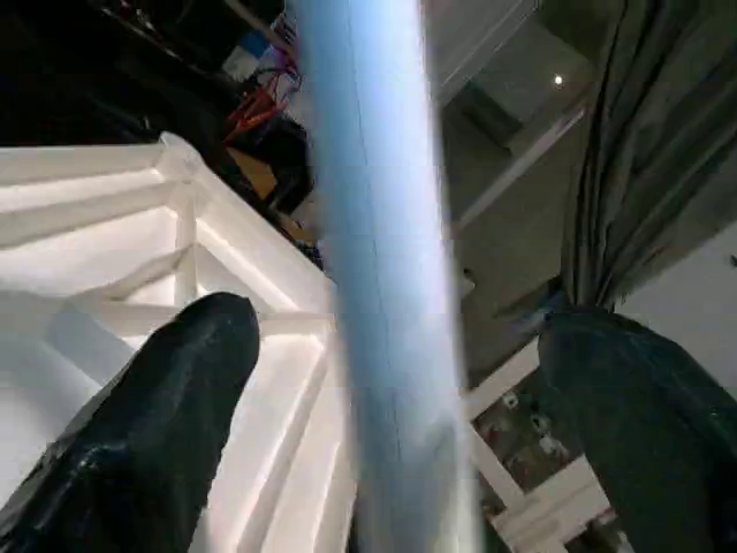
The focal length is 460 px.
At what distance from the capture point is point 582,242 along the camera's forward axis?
154.1 centimetres

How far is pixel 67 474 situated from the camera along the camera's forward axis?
0.05 m

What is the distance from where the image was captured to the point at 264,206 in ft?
2.71

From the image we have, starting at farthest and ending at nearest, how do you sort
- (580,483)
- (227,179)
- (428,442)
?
1. (580,483)
2. (227,179)
3. (428,442)

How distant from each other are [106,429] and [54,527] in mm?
12

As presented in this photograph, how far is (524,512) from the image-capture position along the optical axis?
1.14 metres

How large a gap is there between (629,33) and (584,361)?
6.315 feet

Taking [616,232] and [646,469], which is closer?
[646,469]

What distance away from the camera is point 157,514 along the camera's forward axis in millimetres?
64

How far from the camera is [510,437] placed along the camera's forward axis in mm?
1234

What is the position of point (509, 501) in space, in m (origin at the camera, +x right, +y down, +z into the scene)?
(0.380, 0.571, 1.169)

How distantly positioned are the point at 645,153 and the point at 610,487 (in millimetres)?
1766

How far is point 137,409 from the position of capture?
65mm

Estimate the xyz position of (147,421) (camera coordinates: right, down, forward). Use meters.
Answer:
(-0.030, 0.020, 0.064)

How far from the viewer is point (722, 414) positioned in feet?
0.19

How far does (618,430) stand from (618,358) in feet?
0.04

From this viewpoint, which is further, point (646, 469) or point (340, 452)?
point (340, 452)
